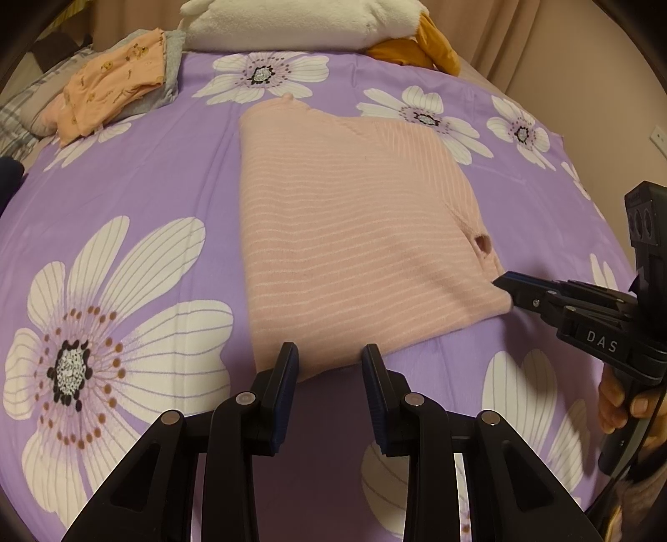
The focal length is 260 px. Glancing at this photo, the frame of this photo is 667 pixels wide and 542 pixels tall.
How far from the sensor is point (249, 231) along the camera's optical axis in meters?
0.134

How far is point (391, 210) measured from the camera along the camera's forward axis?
0.516 ft

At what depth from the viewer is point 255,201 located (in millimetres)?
141

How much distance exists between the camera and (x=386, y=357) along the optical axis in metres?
0.135

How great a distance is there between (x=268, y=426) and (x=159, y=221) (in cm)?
17.5

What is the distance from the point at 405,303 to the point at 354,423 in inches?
2.73

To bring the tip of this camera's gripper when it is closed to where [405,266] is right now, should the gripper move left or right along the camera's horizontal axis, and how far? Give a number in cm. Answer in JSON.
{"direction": "right", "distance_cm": 4.2}

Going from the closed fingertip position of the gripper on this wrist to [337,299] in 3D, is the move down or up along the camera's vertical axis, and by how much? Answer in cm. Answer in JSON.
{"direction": "up", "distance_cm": 2.8}

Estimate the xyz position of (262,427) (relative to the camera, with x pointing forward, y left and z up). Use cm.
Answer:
(7.0, 2.2, -4.5)

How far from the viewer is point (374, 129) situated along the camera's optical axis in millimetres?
229

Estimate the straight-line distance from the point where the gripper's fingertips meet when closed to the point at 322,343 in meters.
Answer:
0.011

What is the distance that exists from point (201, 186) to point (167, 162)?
7.6cm

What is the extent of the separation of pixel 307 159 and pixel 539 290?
0.184 metres

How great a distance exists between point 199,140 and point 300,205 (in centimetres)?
19.1

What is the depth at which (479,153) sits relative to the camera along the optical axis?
1.022 ft

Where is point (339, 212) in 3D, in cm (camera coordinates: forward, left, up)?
(15.1, -0.4, 4.4)

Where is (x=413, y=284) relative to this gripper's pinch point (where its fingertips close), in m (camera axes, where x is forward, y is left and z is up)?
(0.010, -0.046, 0.036)

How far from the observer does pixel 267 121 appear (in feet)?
0.598

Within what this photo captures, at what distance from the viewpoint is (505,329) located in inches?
6.24

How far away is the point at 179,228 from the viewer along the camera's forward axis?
0.531 ft

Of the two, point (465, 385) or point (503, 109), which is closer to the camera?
point (465, 385)

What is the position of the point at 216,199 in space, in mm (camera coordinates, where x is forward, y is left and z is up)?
(180, 92, 68)

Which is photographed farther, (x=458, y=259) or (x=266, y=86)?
(x=266, y=86)

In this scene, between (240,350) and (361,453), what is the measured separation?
0.082m

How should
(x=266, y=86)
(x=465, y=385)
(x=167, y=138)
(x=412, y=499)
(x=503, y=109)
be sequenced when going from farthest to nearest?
1. (x=503, y=109)
2. (x=266, y=86)
3. (x=167, y=138)
4. (x=465, y=385)
5. (x=412, y=499)

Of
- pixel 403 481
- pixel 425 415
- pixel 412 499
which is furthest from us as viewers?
pixel 403 481

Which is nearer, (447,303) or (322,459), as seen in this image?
(322,459)
